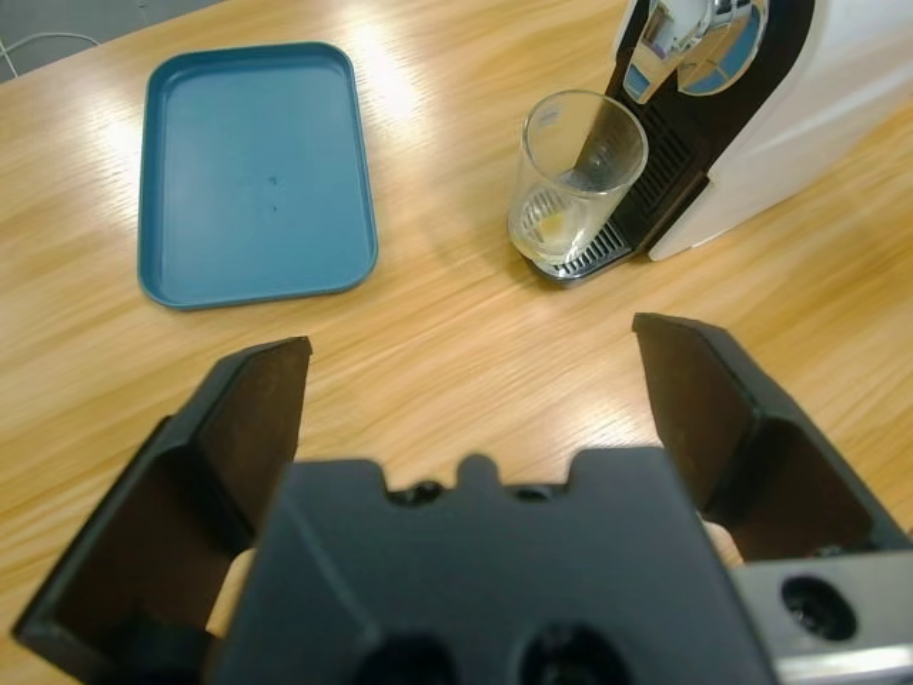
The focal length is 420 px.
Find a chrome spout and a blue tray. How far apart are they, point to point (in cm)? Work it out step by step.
Chrome spout: pixel (685, 34), depth ≈ 17.9 cm
Blue tray: pixel (258, 171), depth ≈ 33.5 cm
Gap across the image ≈ 25.9 cm
Depth gap = 33.5 - 17.9 = 15.6 cm
Total distance = sqrt(gap across the image^2 + depth gap^2) = sqrt(25.9^2 + 15.6^2) = 30.2 cm
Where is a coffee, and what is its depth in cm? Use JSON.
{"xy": [549, 227], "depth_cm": 26.5}
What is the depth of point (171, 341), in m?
0.297
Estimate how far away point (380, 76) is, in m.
0.369
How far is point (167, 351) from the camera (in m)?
0.294
